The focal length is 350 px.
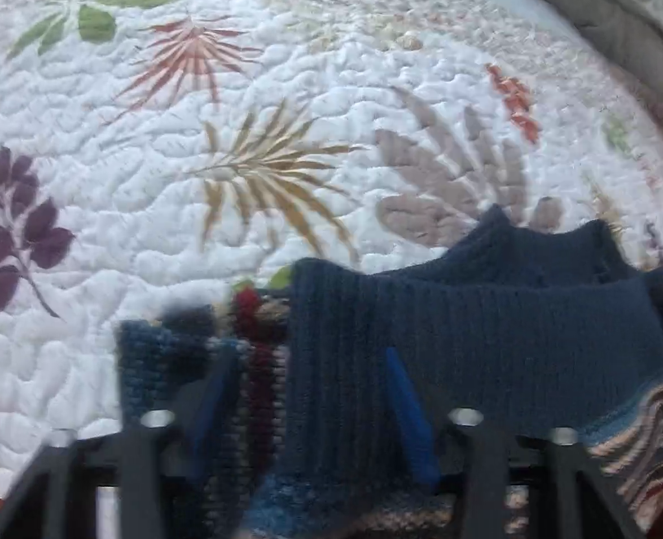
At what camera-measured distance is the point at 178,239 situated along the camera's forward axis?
0.471 ft

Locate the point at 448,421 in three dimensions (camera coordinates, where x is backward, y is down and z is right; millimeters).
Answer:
(-77, 38, 29)

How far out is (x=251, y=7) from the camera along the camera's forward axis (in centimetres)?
20.6

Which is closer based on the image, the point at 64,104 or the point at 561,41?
the point at 64,104

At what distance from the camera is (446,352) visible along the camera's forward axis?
13.3cm

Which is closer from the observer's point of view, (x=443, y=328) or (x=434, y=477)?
(x=434, y=477)

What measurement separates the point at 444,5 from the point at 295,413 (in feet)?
1.365

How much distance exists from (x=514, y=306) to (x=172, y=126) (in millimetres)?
193

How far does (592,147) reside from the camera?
0.970ft

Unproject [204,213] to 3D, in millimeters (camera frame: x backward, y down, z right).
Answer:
(-150, -25, -58)

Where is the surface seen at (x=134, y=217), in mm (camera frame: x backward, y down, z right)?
(-139, -23, -90)

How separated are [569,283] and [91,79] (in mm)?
327

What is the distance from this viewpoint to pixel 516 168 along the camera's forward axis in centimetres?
22.7

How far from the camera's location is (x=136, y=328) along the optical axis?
106 millimetres

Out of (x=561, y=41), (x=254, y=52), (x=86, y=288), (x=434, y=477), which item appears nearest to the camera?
(x=434, y=477)

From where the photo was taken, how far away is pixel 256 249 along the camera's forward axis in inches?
6.05

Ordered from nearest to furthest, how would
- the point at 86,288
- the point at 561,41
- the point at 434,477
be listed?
the point at 434,477, the point at 86,288, the point at 561,41

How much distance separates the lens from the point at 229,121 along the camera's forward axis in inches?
6.62

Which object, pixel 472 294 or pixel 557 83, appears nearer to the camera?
pixel 472 294

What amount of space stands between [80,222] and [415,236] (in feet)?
0.549

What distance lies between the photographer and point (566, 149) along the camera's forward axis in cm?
27.1

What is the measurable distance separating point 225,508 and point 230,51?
244 millimetres

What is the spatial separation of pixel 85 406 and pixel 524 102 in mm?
397
